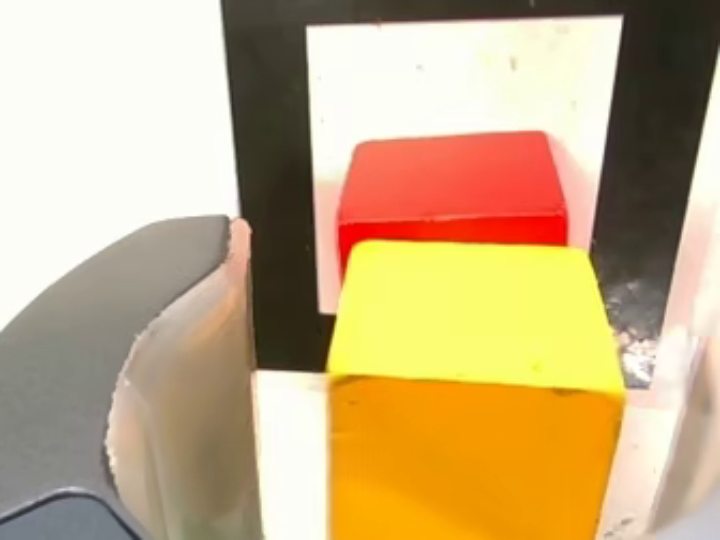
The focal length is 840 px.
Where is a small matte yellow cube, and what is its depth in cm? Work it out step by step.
Position in the image: (474, 367)
Edge pixels: (332, 400), (623, 408)
Size in pixels = √((623 − 332)² + (408 − 400)²) = 291 px
Real size ≈ 3.9 cm
Distance = focal length × real size / size in pixels = 840 × 3.9 / 291 = 11.3 cm
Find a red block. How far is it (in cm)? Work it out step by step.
Position in the image: (485, 189)
Edge pixels: (339, 210), (557, 179)
Size in pixels = √((557 − 339)² + (210 − 179)²) = 220 px
Real size ≈ 4.1 cm
Distance = focal length × real size / size in pixels = 840 × 4.1 / 220 = 15.7 cm
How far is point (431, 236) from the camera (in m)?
0.149
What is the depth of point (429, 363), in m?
0.118
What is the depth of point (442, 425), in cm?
11.9
